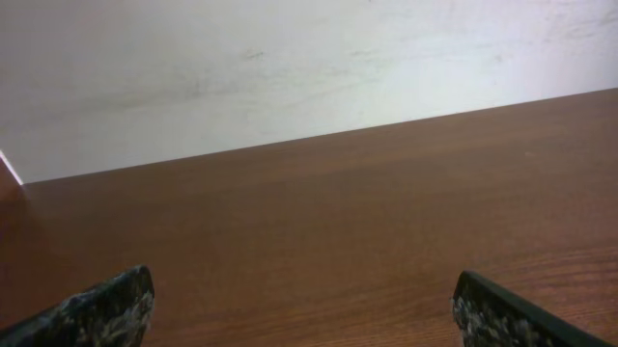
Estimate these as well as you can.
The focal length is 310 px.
[request] Depth to the scuffed white wall at pixel (291, 58), please. No need to be exact.
[reply] 56 centimeters
[request] Which is the far one, pixel (280, 301) or pixel (150, 29)?
[reply] pixel (150, 29)
[request] From where this photo was taken, how far away is pixel (301, 163)? No need to be exact.
[reply] 54 centimeters
[request] What's the depth to pixel (221, 258)? No need to be exact.
[reply] 36 centimeters
[request] Between pixel (266, 237) and pixel (389, 83), which is nearer the lens?
[reply] pixel (266, 237)
[request] Tell me the distance between the camera and pixel (232, 242). No need to be exact.
[reply] 38 centimeters
